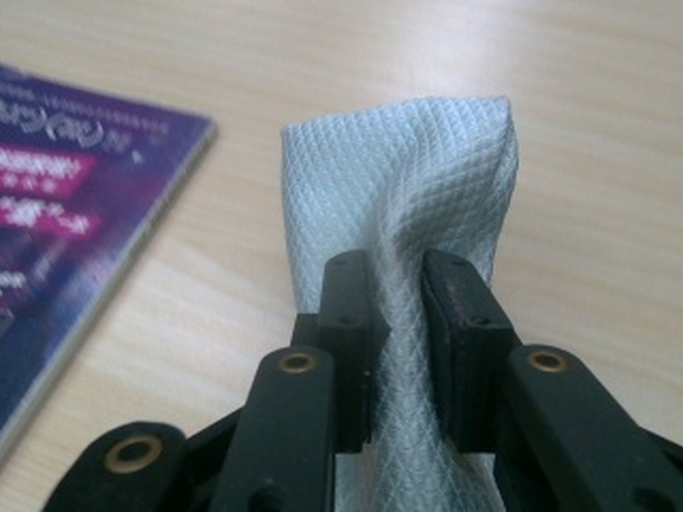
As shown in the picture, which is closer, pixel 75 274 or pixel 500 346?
pixel 500 346

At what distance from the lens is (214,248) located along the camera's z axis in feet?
0.645

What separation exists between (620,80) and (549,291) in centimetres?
14.4

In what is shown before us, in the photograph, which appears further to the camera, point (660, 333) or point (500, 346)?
point (660, 333)

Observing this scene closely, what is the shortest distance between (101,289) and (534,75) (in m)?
0.238

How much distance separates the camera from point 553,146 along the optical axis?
0.224 meters

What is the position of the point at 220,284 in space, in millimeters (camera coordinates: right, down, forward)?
(-48, 12, 188)

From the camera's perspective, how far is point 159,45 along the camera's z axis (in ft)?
0.883

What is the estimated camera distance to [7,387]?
163 mm

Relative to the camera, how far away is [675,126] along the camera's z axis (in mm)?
229

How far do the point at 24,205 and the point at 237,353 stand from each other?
0.117 meters

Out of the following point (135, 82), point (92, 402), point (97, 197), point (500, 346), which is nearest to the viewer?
point (500, 346)

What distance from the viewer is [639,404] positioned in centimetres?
16.1

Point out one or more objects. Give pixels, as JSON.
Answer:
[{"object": "cloth", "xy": [402, 182]}]

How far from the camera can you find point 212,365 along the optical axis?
17.0 cm

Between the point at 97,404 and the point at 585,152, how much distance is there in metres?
0.236

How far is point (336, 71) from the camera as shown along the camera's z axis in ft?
0.835

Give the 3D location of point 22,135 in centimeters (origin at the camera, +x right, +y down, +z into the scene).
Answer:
(-15.1, -5.7, 22.2)
